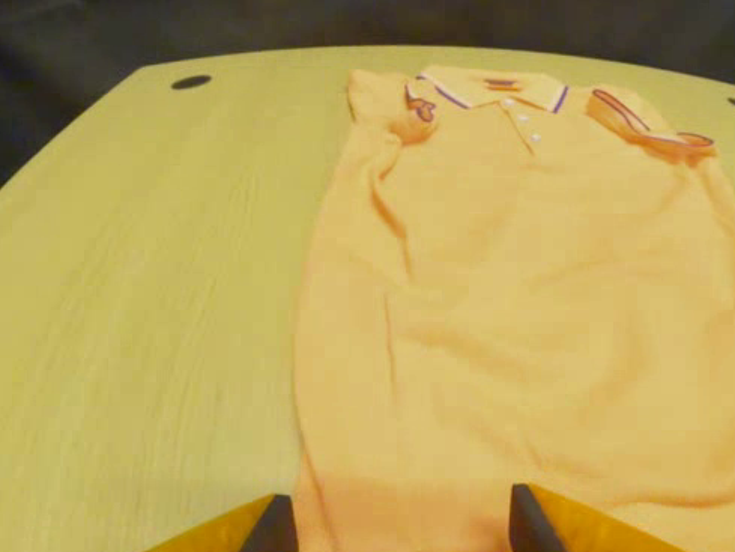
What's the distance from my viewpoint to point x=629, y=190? about 33.9 cm
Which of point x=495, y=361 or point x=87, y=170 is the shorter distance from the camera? point x=495, y=361
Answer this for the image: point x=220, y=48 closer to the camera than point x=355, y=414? no
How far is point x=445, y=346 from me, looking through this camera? about 23.2 cm
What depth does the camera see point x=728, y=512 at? about 14.7 cm
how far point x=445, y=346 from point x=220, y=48 about 74.3 cm
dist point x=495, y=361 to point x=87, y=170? about 42.5 cm
